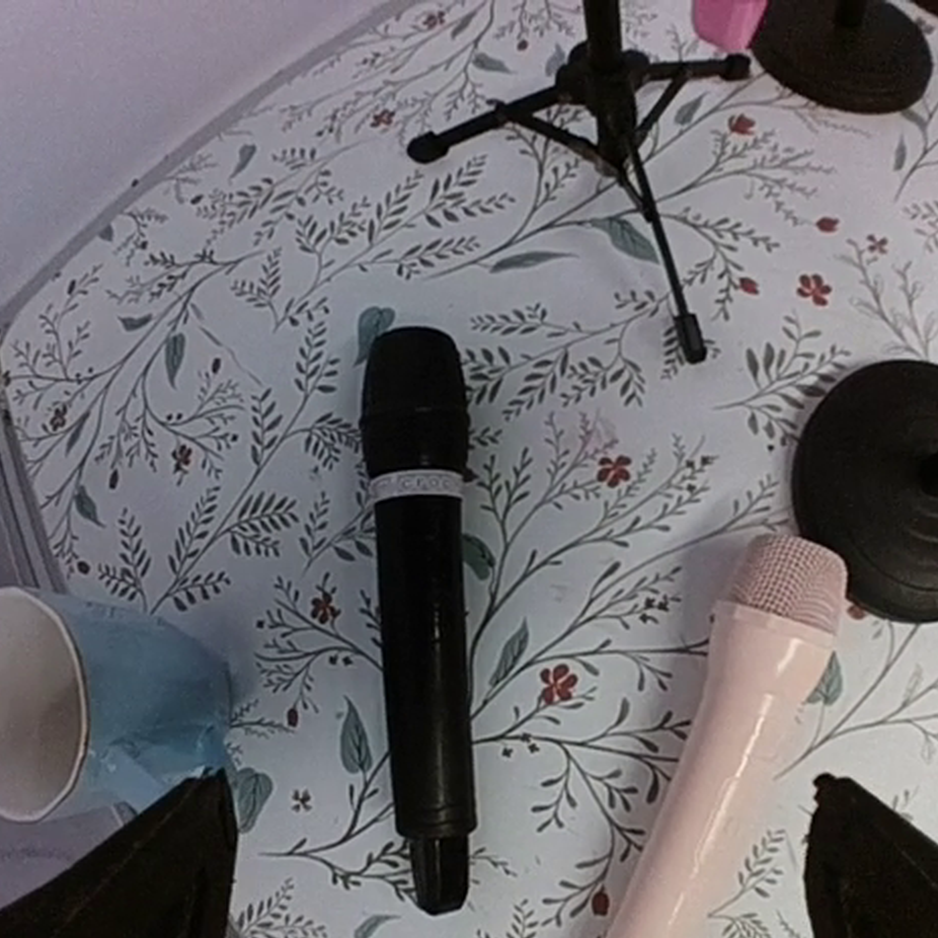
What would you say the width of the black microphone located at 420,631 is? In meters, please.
0.033 m
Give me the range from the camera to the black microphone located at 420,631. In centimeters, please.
25.1 cm
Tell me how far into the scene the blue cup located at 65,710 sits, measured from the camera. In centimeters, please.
23.5 cm
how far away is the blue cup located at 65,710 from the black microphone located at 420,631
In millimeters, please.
157 mm
